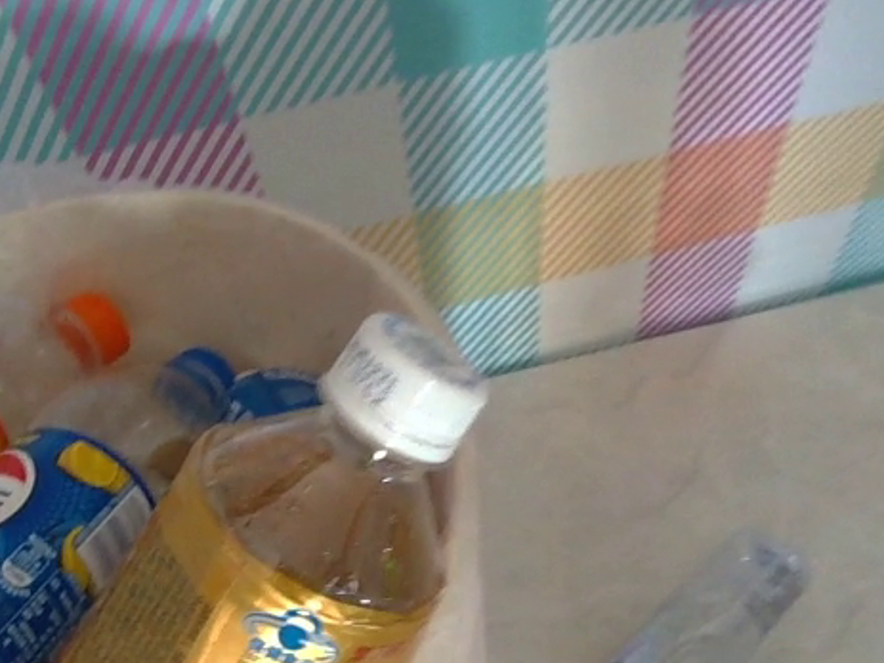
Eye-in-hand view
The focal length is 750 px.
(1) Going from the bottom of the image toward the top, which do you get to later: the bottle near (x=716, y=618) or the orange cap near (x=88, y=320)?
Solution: the orange cap
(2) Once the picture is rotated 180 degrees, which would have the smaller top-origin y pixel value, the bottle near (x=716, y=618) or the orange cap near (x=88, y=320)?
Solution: the bottle
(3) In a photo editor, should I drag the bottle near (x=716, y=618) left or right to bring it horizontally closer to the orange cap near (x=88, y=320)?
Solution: left
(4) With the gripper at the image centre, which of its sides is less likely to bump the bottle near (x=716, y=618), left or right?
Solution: left
